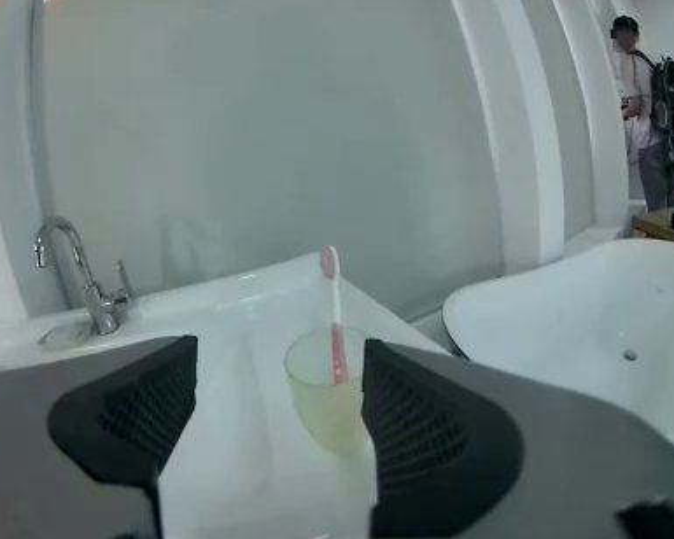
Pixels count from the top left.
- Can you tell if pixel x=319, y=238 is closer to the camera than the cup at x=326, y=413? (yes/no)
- no
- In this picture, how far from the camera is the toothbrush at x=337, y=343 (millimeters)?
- Looks like 236 millimeters.
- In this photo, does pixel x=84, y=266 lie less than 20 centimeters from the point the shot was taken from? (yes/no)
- no
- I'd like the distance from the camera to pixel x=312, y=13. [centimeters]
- Estimated at 56.4 centimeters.
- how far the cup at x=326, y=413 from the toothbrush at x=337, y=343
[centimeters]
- About 5.8 centimeters, straight-line.
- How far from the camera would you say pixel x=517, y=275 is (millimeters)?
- 839 millimeters from the camera.
